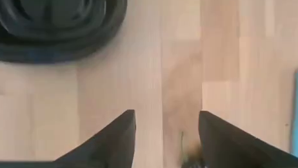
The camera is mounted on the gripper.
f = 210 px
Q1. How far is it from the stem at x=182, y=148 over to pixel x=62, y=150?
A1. 13.4 cm

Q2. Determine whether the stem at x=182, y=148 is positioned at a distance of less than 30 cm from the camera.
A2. yes

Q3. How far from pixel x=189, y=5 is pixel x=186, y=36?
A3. 3.6 cm

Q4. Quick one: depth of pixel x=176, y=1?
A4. 24.0 cm

